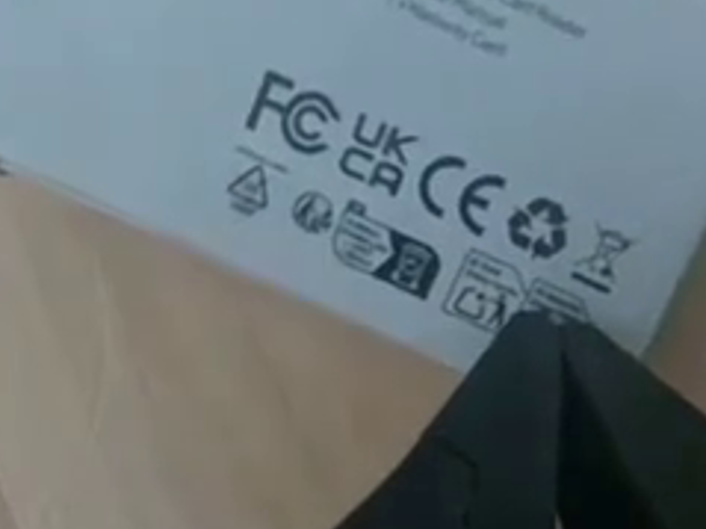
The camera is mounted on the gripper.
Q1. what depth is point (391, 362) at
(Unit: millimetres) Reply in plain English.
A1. Looking through the camera, point (391, 362) is about 114 millimeters away.

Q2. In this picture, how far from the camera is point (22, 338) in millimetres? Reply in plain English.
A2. Seen from the camera, point (22, 338) lies at a depth of 130 millimeters.

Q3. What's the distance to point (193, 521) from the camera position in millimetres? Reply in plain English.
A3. The estimated depth of point (193, 521) from the camera is 124 millimeters.

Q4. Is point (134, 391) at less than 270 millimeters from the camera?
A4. Yes

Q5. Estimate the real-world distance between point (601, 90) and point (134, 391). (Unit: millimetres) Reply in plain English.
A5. Straight-line distance, point (601, 90) to point (134, 391): 68 millimeters.

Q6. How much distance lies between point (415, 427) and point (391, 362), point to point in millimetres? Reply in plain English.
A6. The real-world distance between point (415, 427) and point (391, 362) is approximately 8 millimeters.

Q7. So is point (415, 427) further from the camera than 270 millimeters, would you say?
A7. No

